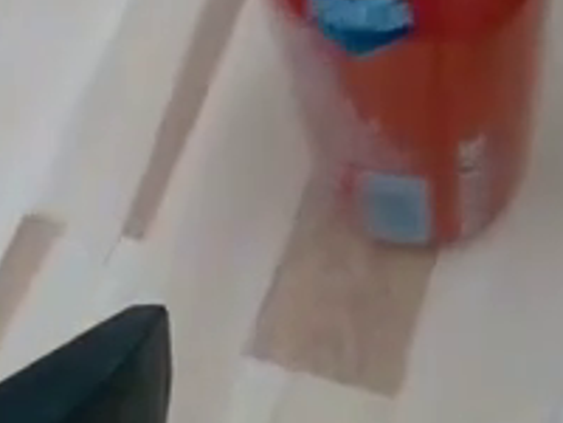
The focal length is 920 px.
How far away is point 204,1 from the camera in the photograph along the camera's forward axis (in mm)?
331

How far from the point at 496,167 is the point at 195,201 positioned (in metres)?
0.101

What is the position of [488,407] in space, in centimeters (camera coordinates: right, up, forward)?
(5.7, -5.3, 24.9)

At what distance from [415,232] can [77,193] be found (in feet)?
0.376

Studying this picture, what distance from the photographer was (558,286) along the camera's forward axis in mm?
260

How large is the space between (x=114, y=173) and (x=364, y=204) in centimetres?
9.5

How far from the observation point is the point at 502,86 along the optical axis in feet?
0.677

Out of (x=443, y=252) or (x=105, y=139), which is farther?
(x=105, y=139)

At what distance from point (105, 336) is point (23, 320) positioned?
20.1 cm

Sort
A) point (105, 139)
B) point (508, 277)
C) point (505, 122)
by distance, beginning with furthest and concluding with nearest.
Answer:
point (105, 139), point (508, 277), point (505, 122)

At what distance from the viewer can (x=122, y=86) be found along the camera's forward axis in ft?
1.048

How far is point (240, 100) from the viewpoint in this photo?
308 millimetres

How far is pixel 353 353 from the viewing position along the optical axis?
0.262 metres

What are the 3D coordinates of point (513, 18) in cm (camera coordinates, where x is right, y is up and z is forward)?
(4.9, 4.1, 18.9)

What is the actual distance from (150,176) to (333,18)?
0.433 feet

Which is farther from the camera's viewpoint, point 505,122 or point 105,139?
point 105,139

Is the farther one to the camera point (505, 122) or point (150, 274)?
point (150, 274)

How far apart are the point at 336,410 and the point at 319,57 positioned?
0.350 feet

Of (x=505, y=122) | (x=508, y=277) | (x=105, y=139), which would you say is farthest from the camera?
(x=105, y=139)

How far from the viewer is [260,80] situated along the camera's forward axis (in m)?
0.311

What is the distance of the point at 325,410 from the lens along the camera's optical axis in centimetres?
25.7

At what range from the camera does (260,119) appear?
0.304 metres

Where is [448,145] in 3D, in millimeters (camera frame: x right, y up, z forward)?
(40, 16, 218)
